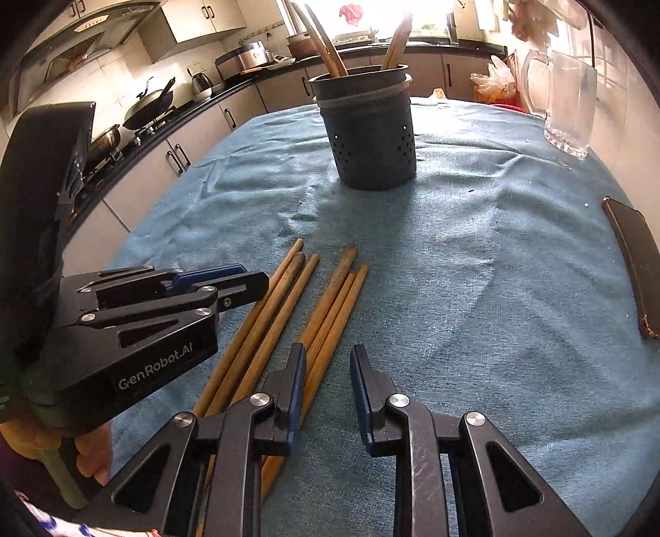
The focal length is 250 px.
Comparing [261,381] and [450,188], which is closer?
[261,381]

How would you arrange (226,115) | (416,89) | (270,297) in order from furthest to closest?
(226,115) > (416,89) > (270,297)

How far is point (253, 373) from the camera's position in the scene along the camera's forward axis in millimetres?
135

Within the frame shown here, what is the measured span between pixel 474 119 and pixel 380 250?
30.0 centimetres

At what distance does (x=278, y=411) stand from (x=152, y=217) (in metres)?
0.378

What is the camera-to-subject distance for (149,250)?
0.261 meters

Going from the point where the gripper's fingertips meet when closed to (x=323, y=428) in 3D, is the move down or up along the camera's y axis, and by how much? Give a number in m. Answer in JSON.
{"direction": "down", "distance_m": 0.035}

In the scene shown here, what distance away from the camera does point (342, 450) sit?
10.4 cm

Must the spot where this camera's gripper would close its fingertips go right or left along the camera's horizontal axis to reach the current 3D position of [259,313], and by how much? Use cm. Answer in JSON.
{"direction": "left", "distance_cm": 4.4}

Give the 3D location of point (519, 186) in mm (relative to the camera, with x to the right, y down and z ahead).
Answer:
(180, -93, 171)

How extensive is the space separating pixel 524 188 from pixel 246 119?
1.522m

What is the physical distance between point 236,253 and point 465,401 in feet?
0.648

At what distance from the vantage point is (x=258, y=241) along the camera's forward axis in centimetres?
20.7

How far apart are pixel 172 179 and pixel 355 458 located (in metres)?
1.203

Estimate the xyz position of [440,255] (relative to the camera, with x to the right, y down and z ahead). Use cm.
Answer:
(7.6, -2.0, 15.5)

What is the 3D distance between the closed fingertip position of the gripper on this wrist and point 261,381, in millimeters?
43

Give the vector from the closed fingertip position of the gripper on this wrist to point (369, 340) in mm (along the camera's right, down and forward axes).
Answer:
(23, -6, 6)

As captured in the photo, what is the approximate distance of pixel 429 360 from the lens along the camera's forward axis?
0.393 ft

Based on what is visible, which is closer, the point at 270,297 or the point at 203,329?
the point at 203,329

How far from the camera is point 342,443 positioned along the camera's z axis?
0.351 ft

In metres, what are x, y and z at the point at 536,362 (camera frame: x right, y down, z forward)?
(0.115, 0.042, 0.098)

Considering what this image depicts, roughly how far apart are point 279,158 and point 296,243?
17.6 centimetres

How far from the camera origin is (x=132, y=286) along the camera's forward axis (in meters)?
0.116

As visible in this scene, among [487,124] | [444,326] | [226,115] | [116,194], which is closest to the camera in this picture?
[444,326]

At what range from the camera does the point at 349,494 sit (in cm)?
9.0

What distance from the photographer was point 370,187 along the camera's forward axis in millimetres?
205

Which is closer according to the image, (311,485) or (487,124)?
(311,485)
